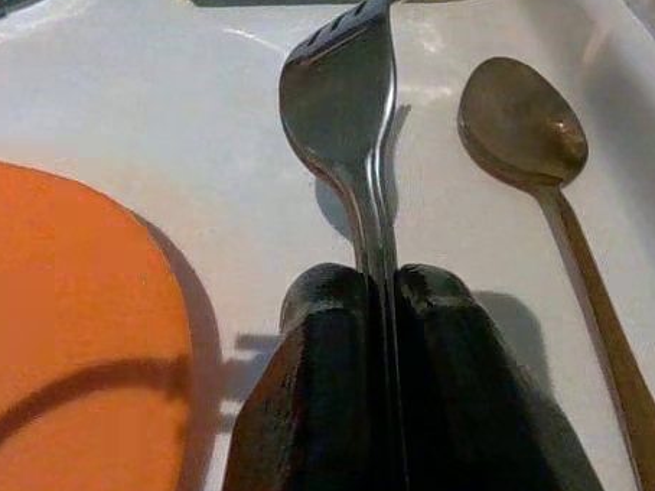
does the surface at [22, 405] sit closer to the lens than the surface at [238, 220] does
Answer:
Yes.
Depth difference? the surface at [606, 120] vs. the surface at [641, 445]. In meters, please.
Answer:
0.06 metres.
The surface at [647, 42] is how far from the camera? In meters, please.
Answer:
0.17 metres.
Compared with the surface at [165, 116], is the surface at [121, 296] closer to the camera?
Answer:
Yes.
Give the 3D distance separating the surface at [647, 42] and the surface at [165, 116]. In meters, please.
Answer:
0.15 metres.
